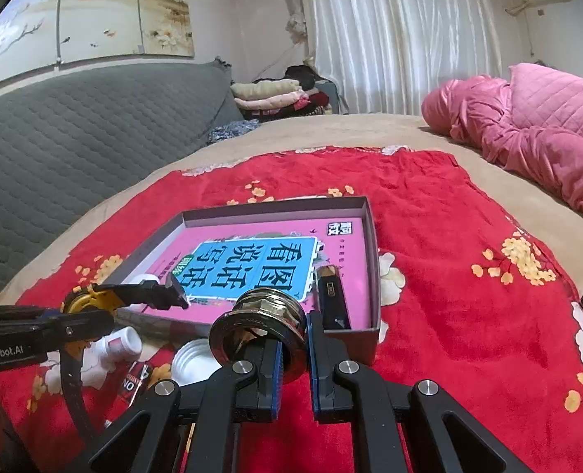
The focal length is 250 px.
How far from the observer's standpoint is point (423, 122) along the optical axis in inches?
44.16

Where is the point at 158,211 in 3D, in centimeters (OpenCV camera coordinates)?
(-28.8, -5.7, 49.8)

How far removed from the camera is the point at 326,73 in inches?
90.14

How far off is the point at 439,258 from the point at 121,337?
1.080 ft

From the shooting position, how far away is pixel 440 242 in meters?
0.267

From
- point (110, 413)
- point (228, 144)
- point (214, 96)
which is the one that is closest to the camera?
point (110, 413)

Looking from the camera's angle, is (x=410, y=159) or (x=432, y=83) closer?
(x=410, y=159)

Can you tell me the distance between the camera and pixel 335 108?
2.386 meters

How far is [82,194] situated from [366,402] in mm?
953

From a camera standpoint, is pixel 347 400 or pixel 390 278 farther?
pixel 390 278

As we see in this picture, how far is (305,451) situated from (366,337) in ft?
0.274

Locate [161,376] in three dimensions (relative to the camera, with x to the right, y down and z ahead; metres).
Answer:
(-0.112, 0.117, 0.172)

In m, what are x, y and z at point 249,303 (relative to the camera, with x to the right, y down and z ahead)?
(-0.019, 0.029, 0.108)

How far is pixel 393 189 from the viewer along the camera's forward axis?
0.408m

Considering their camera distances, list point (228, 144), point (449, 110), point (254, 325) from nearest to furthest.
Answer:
point (254, 325)
point (449, 110)
point (228, 144)

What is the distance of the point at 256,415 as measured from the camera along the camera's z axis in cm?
6.3

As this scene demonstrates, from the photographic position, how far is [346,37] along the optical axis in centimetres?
199.7

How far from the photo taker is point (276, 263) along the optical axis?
28.1 centimetres

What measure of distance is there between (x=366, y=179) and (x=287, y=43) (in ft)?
8.628

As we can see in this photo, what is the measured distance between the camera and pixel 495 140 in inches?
19.70

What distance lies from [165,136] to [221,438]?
127.7cm

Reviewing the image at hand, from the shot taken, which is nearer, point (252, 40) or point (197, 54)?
point (197, 54)

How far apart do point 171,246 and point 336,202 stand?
0.253 metres
